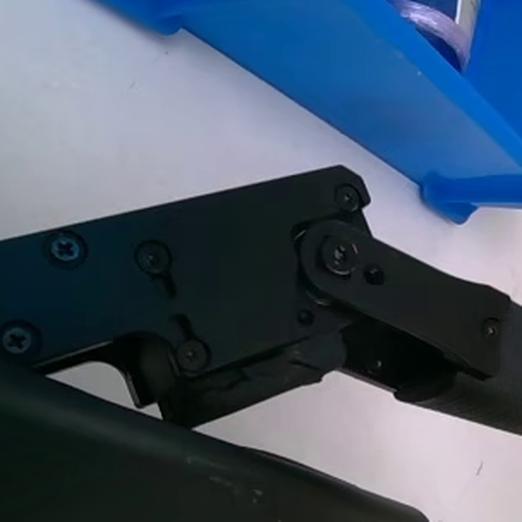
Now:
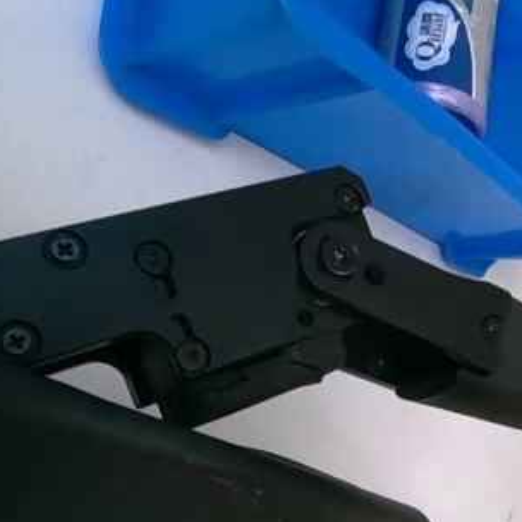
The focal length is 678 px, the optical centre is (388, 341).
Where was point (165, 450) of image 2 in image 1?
on the gripper
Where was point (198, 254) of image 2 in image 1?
on the gripper
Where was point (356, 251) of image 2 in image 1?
on the gripper
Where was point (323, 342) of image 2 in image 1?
on the gripper
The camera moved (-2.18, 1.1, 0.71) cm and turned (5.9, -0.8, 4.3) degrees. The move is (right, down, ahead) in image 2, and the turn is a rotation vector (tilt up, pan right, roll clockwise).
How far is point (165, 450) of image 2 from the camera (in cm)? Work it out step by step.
Same point in image 1: it moves with the camera, so can't triangulate
Depth by eye: about 6.4 cm
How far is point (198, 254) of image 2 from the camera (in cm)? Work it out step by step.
Same point in image 1: it moves with the camera, so can't triangulate
Depth by eye: about 7.5 cm
